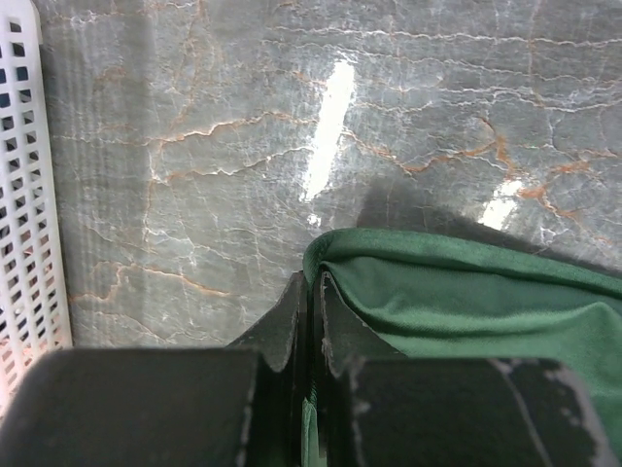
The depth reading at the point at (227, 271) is 22 centimeters.
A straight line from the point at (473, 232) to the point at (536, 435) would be 15 centimeters long.
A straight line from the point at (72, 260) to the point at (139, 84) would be 14 centimeters long.
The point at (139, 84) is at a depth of 19 centimeters.
